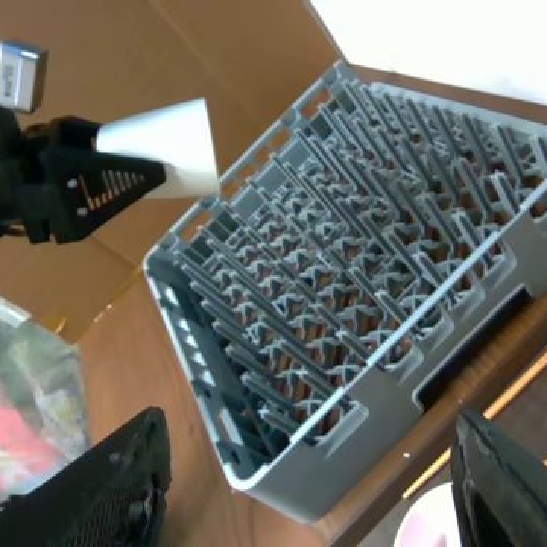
Which has fewer pixel columns between it and the image's right edge: the chopstick seen at <537, 373> or the cup seen at <170, 145>?
the chopstick
Which has fewer pixel columns between it and the image's left edge: the cup seen at <170, 145> or the chopstick seen at <537, 373>?
the cup
